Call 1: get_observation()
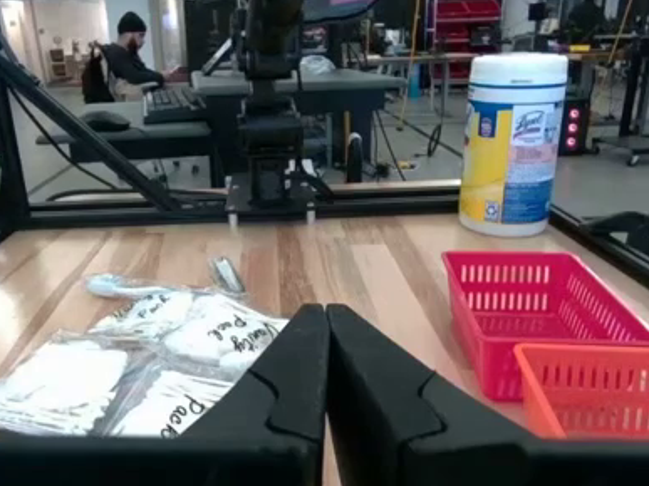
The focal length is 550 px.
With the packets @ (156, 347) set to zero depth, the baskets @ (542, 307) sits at 4.6 in.
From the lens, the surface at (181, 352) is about 14.6 in away.
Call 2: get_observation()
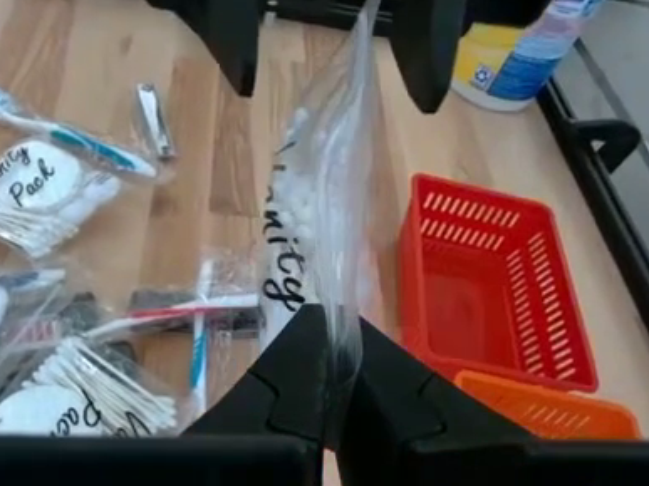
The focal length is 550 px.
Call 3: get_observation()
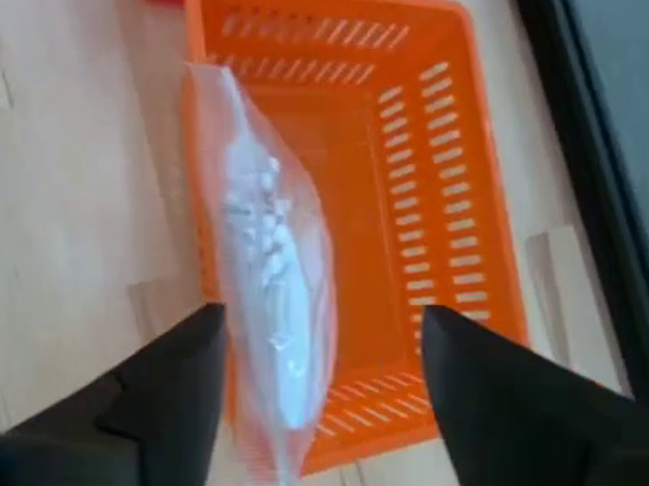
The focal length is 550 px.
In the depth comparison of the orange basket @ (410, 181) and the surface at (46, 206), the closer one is the surface at (46, 206).
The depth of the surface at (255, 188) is 6.1 in.
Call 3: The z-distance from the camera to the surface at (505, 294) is 8.1 in.
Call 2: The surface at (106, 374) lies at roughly 11.2 in from the camera.
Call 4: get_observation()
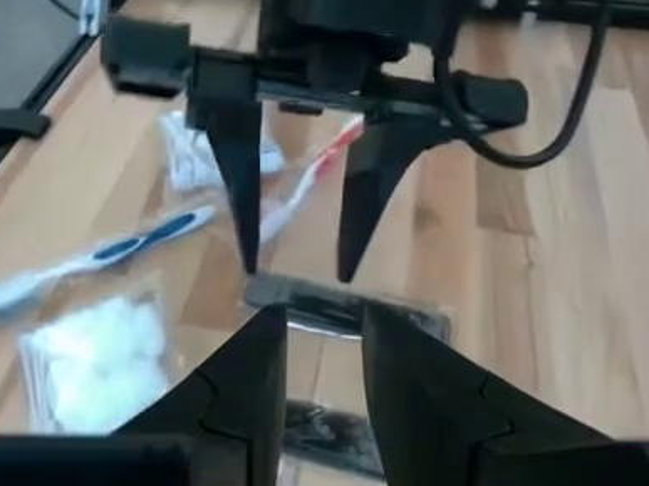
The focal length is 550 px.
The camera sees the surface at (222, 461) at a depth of 1.9 in.
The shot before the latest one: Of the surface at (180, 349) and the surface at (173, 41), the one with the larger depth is the surface at (173, 41).
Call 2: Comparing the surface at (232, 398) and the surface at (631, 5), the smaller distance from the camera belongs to the surface at (232, 398).
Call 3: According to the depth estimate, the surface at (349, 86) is 9.5 in from the camera.
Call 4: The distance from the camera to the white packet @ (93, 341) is 11.3 in.
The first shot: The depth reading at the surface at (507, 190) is 26.2 in.
